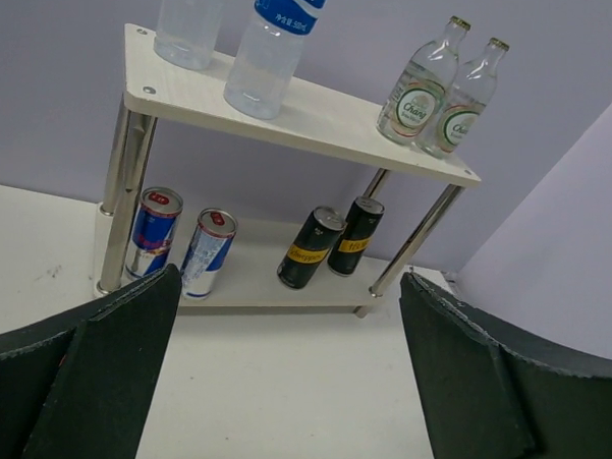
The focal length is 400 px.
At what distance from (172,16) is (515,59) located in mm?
599

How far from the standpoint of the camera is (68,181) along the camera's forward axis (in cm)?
68.4

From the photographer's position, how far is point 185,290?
552 mm

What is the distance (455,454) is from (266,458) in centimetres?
48.8

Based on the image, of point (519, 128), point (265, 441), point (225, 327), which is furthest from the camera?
point (519, 128)

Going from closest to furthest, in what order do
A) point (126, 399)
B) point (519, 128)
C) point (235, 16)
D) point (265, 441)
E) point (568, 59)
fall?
point (126, 399) < point (265, 441) < point (235, 16) < point (568, 59) < point (519, 128)

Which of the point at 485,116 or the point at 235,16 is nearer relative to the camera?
the point at 235,16

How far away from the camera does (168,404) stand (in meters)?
0.510

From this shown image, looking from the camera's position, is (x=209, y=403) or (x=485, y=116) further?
(x=485, y=116)

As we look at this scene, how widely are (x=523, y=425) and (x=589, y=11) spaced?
861 millimetres

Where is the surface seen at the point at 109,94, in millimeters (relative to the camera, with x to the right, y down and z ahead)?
(-300, -207, 604)

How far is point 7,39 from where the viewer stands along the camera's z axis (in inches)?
21.01

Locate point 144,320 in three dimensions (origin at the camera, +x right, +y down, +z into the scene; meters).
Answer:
(-0.048, 0.027, 0.117)

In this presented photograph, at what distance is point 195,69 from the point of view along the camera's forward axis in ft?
1.478

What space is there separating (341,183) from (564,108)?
476 mm

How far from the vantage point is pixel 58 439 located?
0.077 m

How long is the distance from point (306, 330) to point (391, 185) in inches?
13.86

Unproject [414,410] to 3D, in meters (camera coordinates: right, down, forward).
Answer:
(0.184, 0.307, 0.669)

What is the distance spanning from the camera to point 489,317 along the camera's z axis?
100mm

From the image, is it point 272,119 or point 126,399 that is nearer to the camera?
point 126,399

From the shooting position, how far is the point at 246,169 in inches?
29.06

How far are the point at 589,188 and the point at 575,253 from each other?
13.8 centimetres

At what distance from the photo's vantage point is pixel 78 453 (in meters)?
0.084
